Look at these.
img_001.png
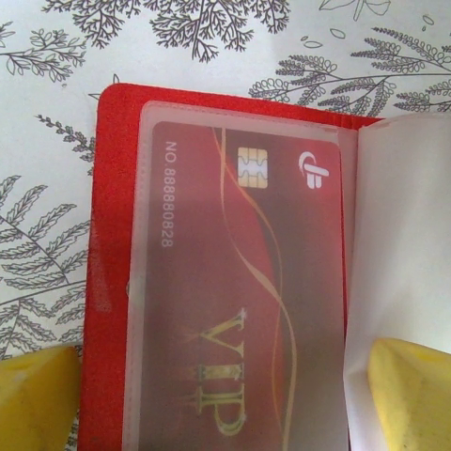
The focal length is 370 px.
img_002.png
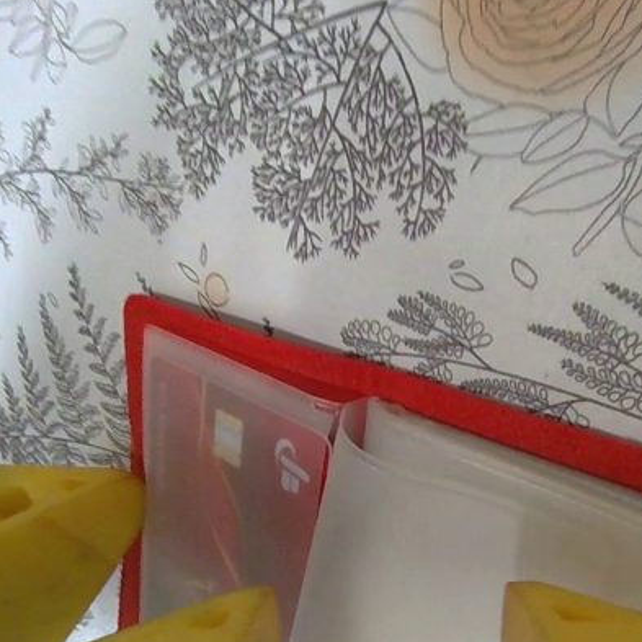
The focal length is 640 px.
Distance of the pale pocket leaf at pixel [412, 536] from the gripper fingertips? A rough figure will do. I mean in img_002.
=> That's about 1 inch.
